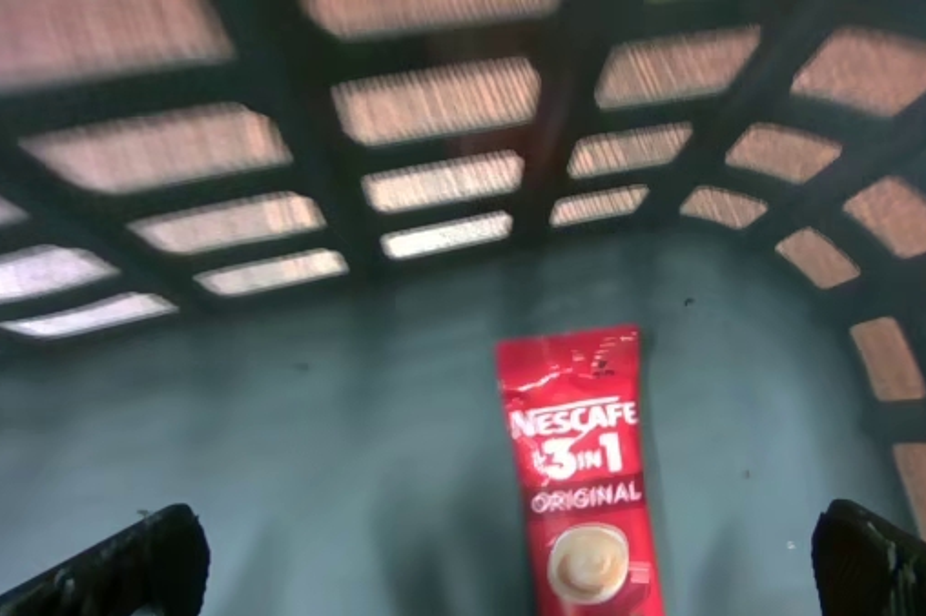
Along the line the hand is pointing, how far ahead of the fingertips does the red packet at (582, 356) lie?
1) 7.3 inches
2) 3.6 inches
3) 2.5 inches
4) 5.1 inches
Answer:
3
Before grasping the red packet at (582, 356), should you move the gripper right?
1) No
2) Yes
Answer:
2
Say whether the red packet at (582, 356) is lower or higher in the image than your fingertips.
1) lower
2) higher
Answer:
2
